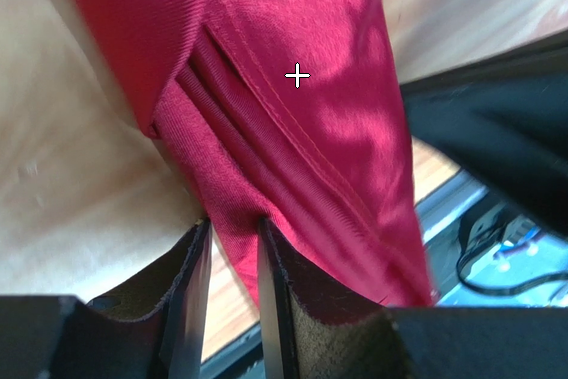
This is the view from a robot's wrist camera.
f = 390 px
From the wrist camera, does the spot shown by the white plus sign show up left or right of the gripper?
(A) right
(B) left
(A)
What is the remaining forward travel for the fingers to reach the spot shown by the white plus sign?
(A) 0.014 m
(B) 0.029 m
(B)
